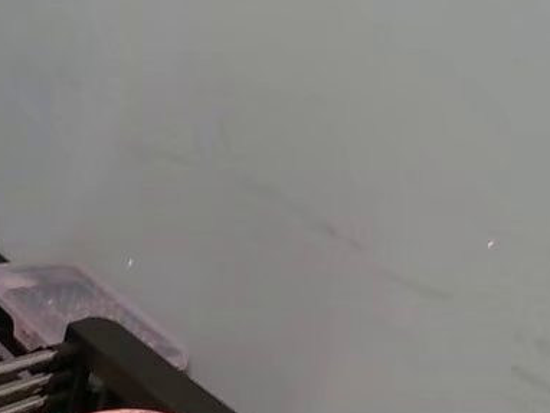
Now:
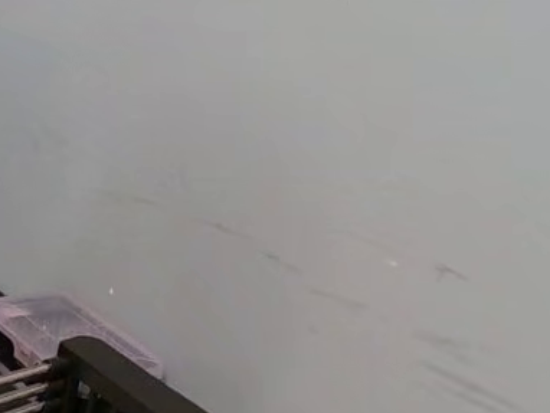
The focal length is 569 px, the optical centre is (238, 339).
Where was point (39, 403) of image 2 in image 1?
[40, 397]
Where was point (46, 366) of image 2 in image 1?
[51, 353]
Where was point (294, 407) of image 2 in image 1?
out of view
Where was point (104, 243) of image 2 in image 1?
[122, 206]
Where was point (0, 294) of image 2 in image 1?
[2, 259]
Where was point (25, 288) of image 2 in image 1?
[31, 254]
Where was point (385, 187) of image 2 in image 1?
[489, 147]
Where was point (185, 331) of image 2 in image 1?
[215, 314]
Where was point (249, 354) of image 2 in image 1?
[293, 347]
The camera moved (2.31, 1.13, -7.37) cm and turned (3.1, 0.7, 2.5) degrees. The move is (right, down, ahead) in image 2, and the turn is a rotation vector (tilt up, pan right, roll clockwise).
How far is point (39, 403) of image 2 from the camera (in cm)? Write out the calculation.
In image 1: (40, 397)
Lens distortion: small
Corrected for the turn = (40, 397) rotated by (-3.1, -0.7, -2.5) degrees = (34, 437)
Shift in y = 437 − 403 = 34 px
Pixels from centre = 437 − 339 = 98 px
Depth = (focal length × move down − pixels from centre × move ahead) / shift = (569 × 1.13 − 98 × (-7.37)) / 34 = (642.97 − (-722.26)) / 34 = 1365.23 / 34 = 40.2 cm
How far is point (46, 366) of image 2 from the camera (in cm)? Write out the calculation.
In image 1: (51, 353)
Lens distortion: small
Corrected for the turn = (51, 353) rotated by (-3.1, -0.7, -2.5) degrees = (44, 392)
Shift in y = 392 − 366 = 26 px
Pixels from centre = 392 − 339 = 53 px
Depth = (focal length × move down − pixels from centre × move ahead) / shift = (569 × 1.13 − 53 × (-7.37)) / 26 = (642.97 − (-390.61)) / 26 = 1033.58 / 26 = 39.8 cm
